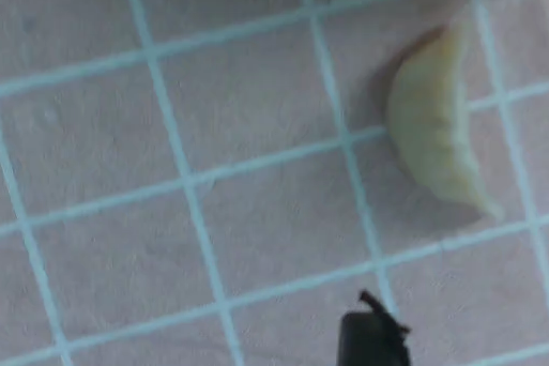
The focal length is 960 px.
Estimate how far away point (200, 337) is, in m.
0.29
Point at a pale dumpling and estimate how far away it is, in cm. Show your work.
Pixel: (425, 109)
Opposite edges: (391, 137), (468, 123)
Apparent span = √((468 − 391)² + (137 − 123)²) = 78 px
True span ≈ 2.4 cm
Depth = focal length × true span / apparent span = 960 × 2.4 / 78 = 29.5 cm
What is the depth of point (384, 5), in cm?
29.2
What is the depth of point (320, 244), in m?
0.29
